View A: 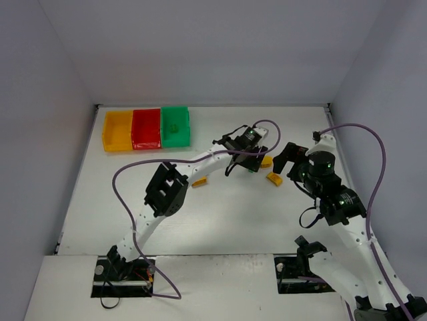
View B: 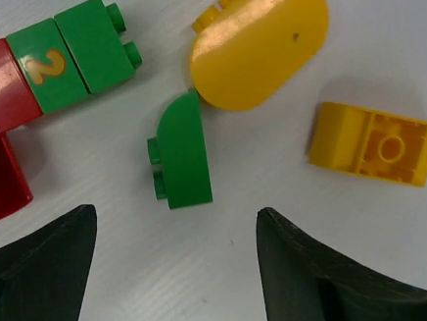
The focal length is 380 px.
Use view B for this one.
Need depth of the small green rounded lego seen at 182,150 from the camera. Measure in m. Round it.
0.15 m

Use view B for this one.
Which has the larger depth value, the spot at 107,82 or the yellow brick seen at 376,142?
the yellow brick seen at 376,142

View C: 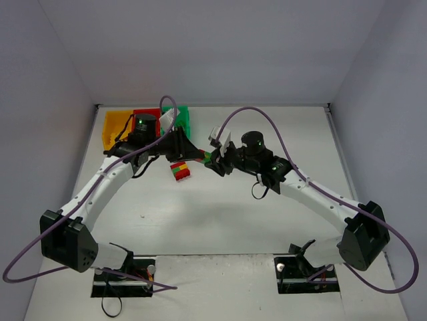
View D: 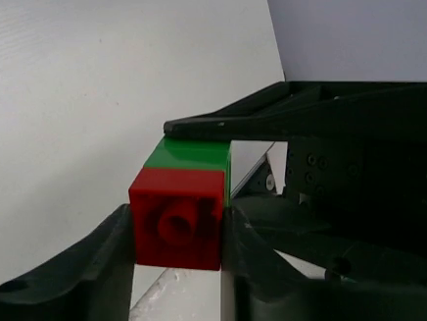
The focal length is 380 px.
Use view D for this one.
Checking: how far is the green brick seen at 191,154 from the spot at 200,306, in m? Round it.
0.46 m

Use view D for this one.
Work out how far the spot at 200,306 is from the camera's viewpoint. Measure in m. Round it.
0.56 m

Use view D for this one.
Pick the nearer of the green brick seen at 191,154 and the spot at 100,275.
the spot at 100,275

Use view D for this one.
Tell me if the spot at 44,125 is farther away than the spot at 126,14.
no

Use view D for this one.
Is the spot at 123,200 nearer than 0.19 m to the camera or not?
no

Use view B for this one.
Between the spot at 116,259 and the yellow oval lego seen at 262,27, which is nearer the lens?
the yellow oval lego seen at 262,27

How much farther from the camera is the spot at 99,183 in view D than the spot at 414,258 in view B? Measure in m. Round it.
0.18 m

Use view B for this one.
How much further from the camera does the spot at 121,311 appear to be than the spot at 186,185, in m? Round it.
0.04 m

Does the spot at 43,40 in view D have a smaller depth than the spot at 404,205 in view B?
no

